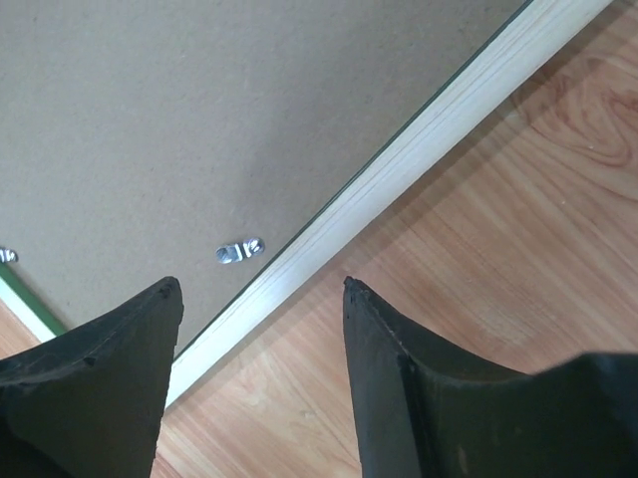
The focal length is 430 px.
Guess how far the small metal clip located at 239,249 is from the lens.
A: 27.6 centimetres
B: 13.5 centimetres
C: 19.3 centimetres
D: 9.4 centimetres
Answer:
C
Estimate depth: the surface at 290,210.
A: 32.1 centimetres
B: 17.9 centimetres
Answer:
B
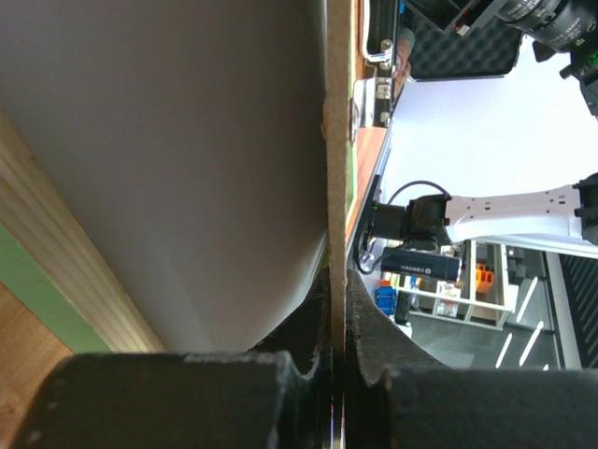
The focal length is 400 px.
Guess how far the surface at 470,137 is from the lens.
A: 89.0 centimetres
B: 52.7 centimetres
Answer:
A
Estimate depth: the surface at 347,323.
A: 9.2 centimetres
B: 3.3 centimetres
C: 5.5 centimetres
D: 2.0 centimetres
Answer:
A
